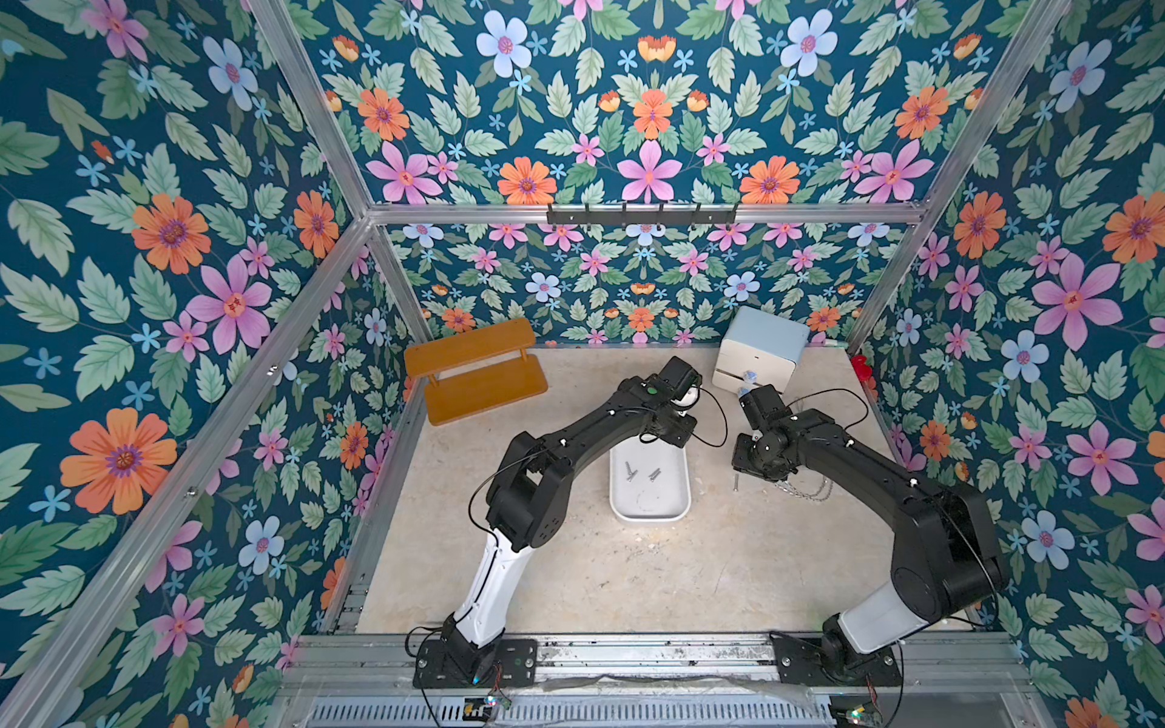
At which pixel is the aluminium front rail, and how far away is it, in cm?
(628, 682), 73.2 cm
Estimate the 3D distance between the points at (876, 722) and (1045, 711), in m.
0.295
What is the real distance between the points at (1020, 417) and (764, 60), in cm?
74.7
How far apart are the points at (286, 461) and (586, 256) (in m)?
0.722
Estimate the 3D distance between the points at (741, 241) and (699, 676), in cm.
87.6
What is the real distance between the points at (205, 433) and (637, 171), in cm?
82.4
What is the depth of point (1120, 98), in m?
0.601
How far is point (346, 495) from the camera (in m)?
0.918
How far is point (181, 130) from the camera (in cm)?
57.8
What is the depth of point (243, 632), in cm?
67.1
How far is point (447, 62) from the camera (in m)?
0.751
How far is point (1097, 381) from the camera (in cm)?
63.5
